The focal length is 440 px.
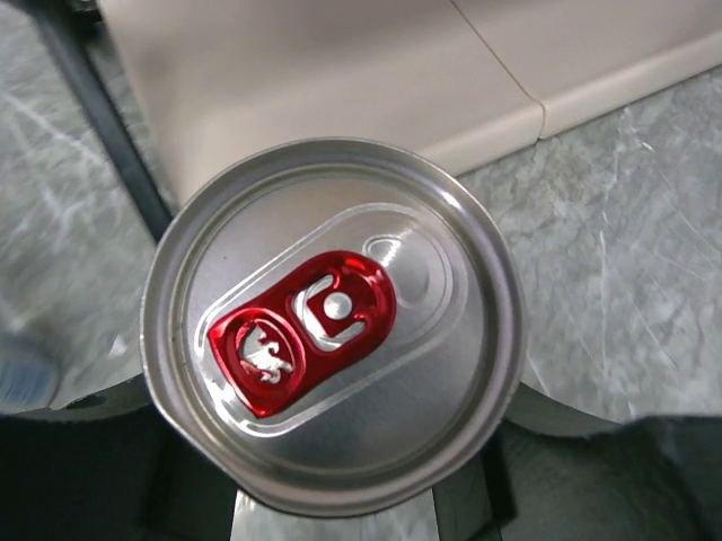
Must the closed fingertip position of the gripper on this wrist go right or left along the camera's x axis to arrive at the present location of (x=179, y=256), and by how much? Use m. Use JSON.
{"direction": "left", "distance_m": 0.023}

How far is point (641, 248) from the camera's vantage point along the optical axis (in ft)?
0.905

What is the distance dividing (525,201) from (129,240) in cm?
24.9

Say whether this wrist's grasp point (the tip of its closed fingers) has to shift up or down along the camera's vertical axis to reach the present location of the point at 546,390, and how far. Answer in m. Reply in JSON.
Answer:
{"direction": "down", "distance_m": 0.046}

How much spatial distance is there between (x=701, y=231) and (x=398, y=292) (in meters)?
0.305

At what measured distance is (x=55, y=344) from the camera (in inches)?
9.47

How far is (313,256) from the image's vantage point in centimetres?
6.9

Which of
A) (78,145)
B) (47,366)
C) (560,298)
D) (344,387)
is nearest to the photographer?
(344,387)

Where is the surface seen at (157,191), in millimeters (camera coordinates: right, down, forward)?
(-105, -43, 228)

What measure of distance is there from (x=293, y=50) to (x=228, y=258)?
269mm

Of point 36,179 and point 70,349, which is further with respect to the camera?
point 36,179

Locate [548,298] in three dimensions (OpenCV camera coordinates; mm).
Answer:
(112, 15, 261)

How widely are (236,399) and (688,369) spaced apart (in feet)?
0.906

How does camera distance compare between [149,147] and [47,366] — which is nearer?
[47,366]

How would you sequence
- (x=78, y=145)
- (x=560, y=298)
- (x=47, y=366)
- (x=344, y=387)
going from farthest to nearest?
(x=78, y=145) → (x=560, y=298) → (x=47, y=366) → (x=344, y=387)

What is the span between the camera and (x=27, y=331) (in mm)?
242

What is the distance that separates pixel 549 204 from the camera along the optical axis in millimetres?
285

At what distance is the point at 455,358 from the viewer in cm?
6.9

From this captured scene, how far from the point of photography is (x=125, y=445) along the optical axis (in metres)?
0.062

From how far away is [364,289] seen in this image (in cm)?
6.6

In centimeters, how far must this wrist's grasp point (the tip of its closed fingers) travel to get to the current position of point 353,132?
15.8

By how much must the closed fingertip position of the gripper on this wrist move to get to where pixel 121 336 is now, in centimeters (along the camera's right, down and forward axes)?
(-12.6, 1.7, 9.4)

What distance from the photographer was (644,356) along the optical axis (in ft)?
0.819

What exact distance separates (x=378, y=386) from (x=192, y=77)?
0.281 metres

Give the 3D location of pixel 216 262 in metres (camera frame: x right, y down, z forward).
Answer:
(-0.023, -0.002, 0.071)

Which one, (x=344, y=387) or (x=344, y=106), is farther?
(x=344, y=106)
